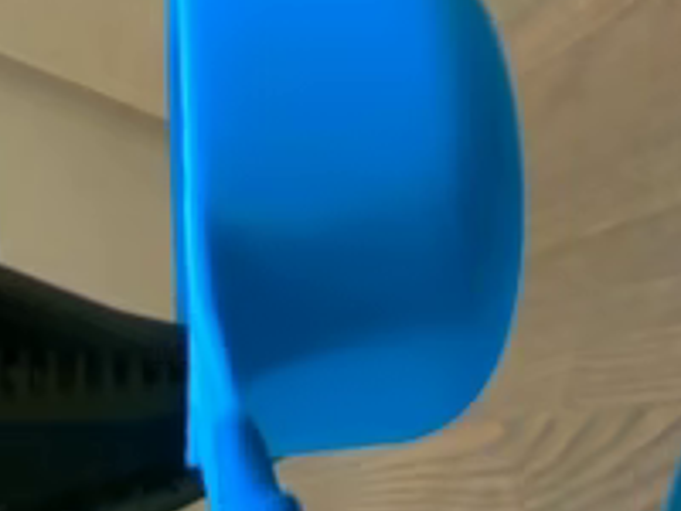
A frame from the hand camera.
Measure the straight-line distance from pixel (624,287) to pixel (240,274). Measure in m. roughly 0.400 m
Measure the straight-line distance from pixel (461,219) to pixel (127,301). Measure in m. roughly 0.824 m
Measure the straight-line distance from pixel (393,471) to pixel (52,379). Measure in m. roughly 0.486 m
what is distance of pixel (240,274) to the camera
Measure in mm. roughly 138 mm
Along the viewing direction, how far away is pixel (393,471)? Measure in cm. roughly 65.8 cm
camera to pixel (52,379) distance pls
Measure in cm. roughly 18.9 cm
